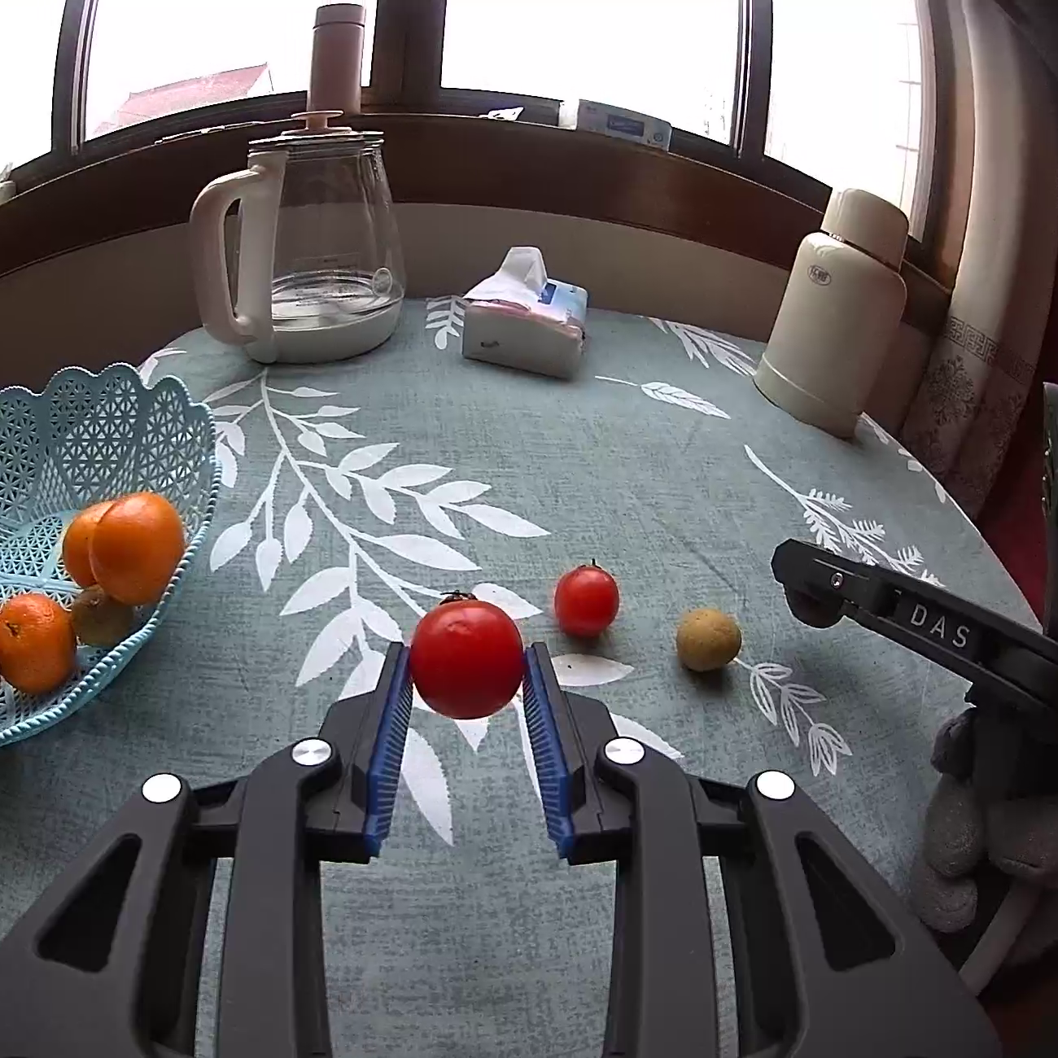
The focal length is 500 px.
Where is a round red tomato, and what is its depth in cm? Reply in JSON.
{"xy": [467, 657], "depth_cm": 10.9}
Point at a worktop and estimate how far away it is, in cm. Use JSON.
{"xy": [632, 456], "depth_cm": 29.7}
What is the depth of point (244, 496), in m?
0.240
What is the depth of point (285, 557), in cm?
21.7
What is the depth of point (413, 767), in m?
0.155
